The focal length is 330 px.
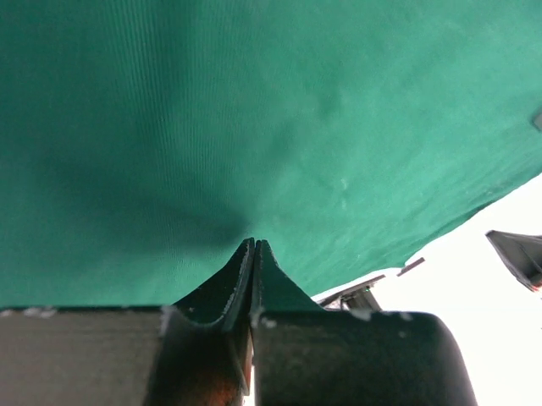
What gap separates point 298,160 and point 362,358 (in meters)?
0.10

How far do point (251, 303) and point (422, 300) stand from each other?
3.233 ft

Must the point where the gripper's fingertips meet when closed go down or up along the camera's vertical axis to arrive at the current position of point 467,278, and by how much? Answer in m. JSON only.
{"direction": "down", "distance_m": 0.170}

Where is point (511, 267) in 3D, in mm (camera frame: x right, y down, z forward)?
(336, 85, 457)

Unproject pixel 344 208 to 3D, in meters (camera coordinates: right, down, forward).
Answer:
(0.043, 0.001, 0.192)

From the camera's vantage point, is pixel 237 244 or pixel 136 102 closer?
pixel 136 102

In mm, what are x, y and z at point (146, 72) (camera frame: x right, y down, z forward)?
(-24, -26, 64)

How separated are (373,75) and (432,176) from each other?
0.15 meters

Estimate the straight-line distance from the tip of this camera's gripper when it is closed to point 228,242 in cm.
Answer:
1.4

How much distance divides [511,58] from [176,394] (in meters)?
0.17

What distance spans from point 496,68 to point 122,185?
14.9cm

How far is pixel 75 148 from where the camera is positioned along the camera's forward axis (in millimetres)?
71

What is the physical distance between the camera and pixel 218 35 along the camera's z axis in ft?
0.21

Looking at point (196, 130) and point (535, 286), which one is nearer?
point (196, 130)

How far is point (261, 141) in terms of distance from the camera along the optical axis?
0.10 metres

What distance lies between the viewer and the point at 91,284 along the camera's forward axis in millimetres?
121

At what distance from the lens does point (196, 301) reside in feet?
0.26

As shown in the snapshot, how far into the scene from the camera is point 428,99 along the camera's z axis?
12.9 cm

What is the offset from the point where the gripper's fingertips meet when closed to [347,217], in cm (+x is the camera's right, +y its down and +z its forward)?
(5.5, -1.0, 6.3)

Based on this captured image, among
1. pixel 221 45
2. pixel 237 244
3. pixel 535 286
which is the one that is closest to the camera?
pixel 221 45

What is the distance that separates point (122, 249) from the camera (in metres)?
0.11

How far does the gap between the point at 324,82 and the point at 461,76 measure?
0.07 metres

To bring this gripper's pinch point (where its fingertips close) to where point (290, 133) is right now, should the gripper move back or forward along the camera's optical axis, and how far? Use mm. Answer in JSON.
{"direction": "back", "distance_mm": 45}

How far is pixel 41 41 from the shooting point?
0.05 metres

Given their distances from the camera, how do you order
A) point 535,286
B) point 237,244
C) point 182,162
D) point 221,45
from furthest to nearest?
point 535,286 → point 237,244 → point 182,162 → point 221,45

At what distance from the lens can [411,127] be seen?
143 millimetres

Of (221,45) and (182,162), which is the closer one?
(221,45)
